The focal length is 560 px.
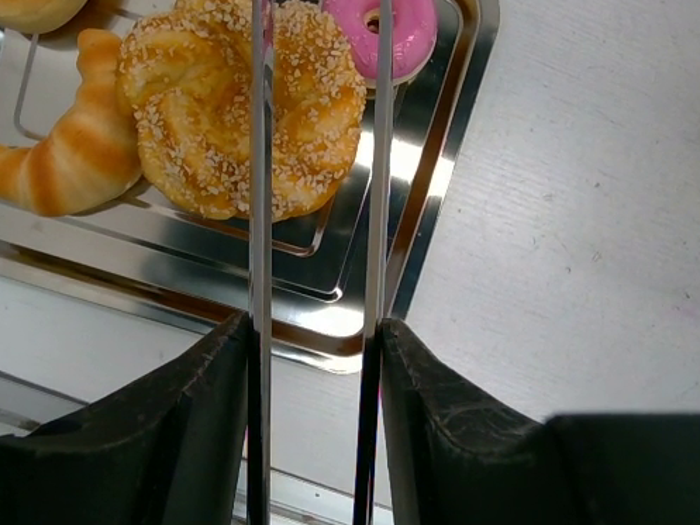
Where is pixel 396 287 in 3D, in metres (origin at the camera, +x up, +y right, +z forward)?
(-0.016, 0.029, 0.344)

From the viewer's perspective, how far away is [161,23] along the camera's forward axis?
0.831 feet

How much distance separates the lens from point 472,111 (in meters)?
0.343

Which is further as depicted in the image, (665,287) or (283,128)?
(665,287)

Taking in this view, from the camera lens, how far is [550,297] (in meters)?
0.357

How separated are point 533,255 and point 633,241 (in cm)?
6.5

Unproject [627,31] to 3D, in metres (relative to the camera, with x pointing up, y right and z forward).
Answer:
(0.142, 0.170, 0.342)

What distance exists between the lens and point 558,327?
14.13 inches

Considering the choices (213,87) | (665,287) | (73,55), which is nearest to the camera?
(213,87)

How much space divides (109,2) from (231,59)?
114mm

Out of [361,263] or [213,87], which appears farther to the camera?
[361,263]

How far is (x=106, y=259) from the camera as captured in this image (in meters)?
0.341

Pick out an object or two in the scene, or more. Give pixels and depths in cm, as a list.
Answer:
- pink doughnut [404, 14]: 30.2 cm
- silver tray [445, 178]: 33.9 cm
- seeded bun [197, 107]: 26.8 cm
- croissant [66, 156]: 29.4 cm

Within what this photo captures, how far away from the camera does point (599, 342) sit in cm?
36.1

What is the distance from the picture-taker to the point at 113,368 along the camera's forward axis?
348mm

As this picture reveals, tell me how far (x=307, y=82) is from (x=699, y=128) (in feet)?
0.835

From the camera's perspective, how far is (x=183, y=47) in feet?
0.830

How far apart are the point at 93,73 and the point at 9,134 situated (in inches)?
3.13
